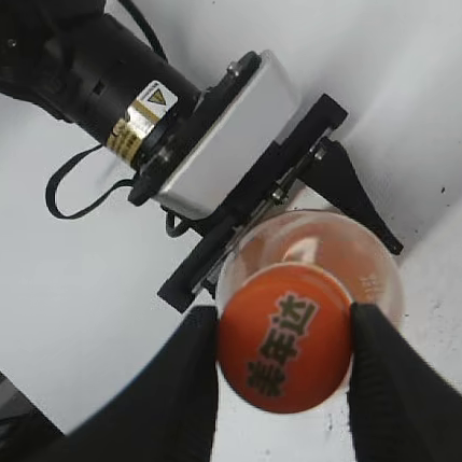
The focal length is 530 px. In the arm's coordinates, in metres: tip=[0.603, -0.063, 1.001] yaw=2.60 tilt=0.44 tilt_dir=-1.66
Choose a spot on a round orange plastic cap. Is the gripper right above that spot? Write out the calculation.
Round orange plastic cap: pixel (285, 340)
Where the gripper would land: (285, 349)
Error right in the picture ≈ 0.004 m
Error up in the picture ≈ 0.006 m
Picture right, in the arm's axes = (cos(yaw), sin(yaw)) = (cos(2.60), sin(2.60)) = (-0.857, 0.516)
Picture up, in the arm's axes = (-sin(yaw), cos(yaw)) = (-0.516, -0.857)
Move = error right · picture right + error up · picture up = 0.004 · (-0.857, 0.516) + 0.006 · (-0.516, -0.857) = (-0.007, -0.003) m
New position = tip + move = (0.603, -0.063) + (-0.007, -0.003) = (0.596, -0.066) m
Length of the move = √((-0.007)² + (-0.003)²) = 0.008 m
Lined up (within 0.02 m)? 0.008 < 0.02, so yes
